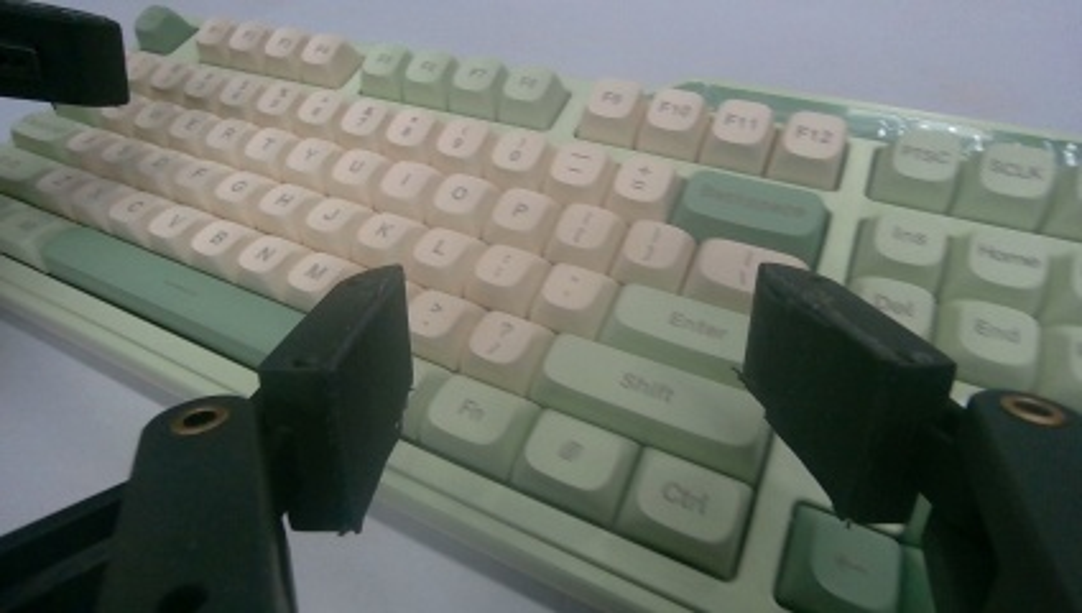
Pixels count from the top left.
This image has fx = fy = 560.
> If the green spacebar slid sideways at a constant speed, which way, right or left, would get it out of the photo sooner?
left
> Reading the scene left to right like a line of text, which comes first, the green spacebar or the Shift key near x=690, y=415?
the green spacebar
